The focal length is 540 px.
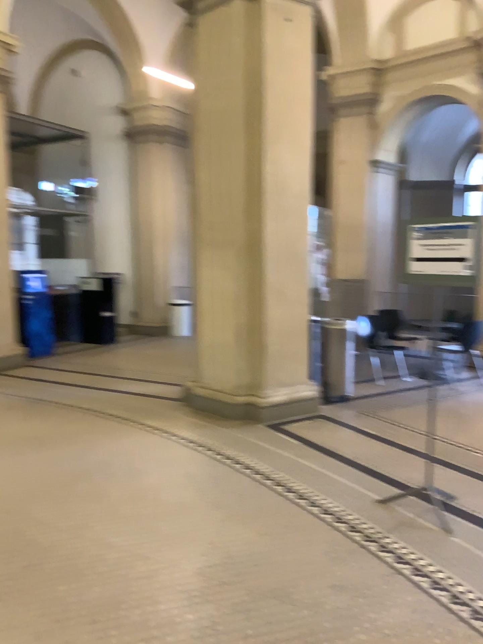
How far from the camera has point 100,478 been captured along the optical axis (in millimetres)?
3838

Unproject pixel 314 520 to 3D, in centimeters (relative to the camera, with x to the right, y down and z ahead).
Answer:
(44, 123, 322)

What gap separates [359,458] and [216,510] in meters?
1.40

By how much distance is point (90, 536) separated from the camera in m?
3.04

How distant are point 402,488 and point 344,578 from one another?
1196 mm

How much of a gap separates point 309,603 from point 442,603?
0.60m

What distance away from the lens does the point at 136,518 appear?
10.6ft

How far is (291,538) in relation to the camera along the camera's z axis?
3.02 meters

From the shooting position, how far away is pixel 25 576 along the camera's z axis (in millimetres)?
2670

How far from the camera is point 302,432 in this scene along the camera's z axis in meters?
4.84

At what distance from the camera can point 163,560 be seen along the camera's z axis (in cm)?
280

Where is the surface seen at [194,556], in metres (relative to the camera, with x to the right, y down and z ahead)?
(-0.25, 1.27, 2.84)

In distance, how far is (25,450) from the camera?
4367mm

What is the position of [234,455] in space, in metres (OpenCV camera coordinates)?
(-0.05, 1.12, 4.29)

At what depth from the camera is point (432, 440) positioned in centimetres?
458
